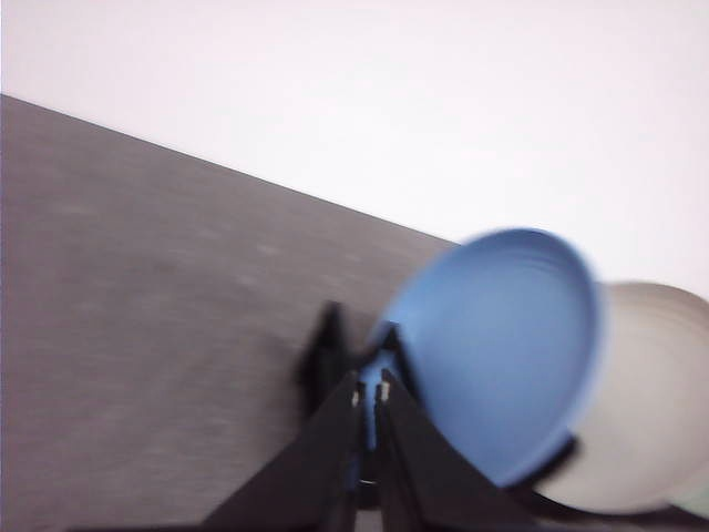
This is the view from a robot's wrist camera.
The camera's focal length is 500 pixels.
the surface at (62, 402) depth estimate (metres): 0.318
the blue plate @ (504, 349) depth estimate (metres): 0.361
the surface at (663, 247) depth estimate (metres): 0.902
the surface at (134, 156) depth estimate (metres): 0.635
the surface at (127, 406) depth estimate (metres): 0.334
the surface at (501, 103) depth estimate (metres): 0.721
